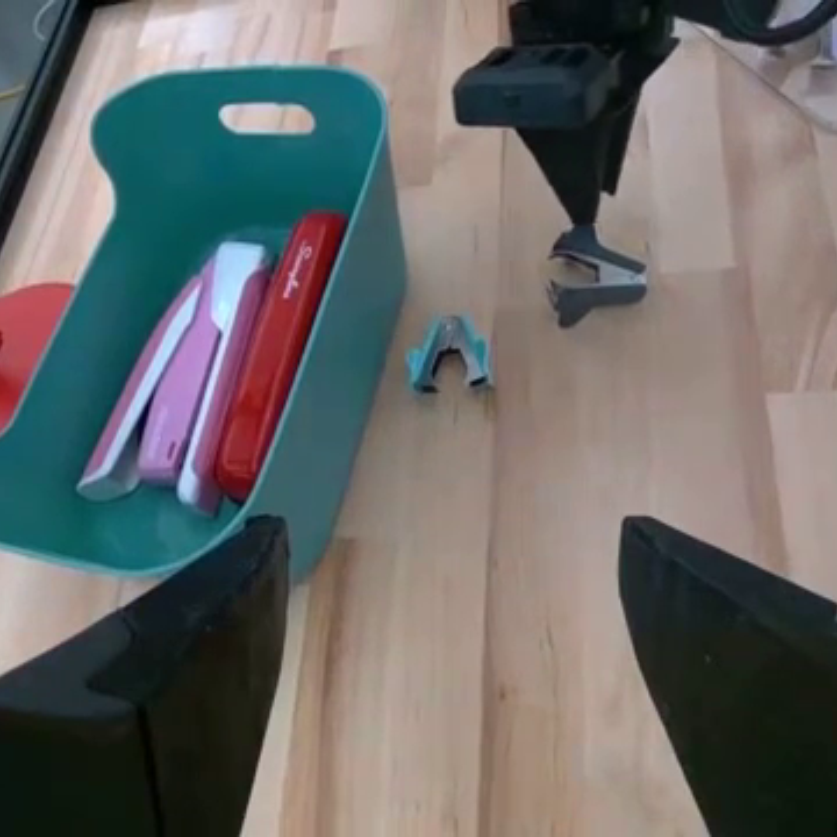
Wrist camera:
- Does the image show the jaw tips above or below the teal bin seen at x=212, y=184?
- below
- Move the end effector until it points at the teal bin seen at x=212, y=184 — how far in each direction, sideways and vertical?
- left: 125 millimetres, up: 37 millimetres
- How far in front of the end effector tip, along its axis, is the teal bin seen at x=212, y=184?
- roughly 399 millimetres
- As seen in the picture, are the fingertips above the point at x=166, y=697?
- yes
